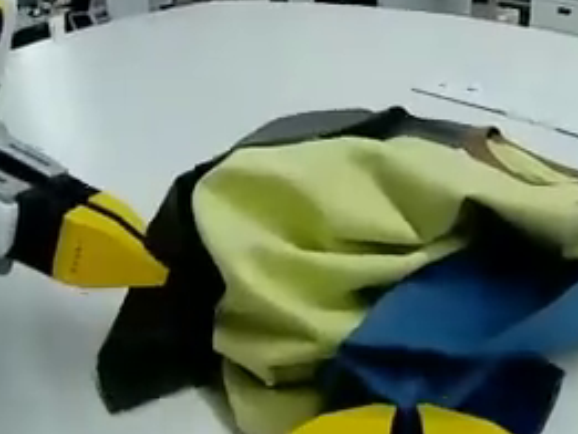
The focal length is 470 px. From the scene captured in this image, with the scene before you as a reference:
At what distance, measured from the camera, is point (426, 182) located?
0.594ft

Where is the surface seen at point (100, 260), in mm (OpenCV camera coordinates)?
(-75, 17, 173)

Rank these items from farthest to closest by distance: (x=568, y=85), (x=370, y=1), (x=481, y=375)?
(x=370, y=1)
(x=568, y=85)
(x=481, y=375)

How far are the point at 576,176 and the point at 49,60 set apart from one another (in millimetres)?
1121

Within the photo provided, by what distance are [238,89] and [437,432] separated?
0.513m

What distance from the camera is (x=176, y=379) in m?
0.186

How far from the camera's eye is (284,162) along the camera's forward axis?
19.3 centimetres

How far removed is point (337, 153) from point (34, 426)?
0.603ft

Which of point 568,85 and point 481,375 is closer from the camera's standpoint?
point 481,375

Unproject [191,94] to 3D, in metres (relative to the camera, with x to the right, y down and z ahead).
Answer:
(-0.125, -0.148, 0.559)

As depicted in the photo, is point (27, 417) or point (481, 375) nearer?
point (481, 375)

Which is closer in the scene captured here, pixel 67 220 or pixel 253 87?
pixel 67 220

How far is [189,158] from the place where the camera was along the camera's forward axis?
39.2cm

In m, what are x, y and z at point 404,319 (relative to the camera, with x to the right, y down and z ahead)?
(0.038, 0.035, 0.152)

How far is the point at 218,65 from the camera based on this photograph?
68.9 cm

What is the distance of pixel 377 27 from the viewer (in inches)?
34.93

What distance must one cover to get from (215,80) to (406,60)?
267 millimetres

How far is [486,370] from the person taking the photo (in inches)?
5.33

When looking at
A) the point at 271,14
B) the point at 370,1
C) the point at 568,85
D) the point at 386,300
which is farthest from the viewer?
the point at 370,1

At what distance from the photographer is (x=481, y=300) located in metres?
0.164

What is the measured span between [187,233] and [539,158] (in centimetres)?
27.7

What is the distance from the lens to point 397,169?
18.7 cm

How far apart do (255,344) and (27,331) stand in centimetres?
15.0
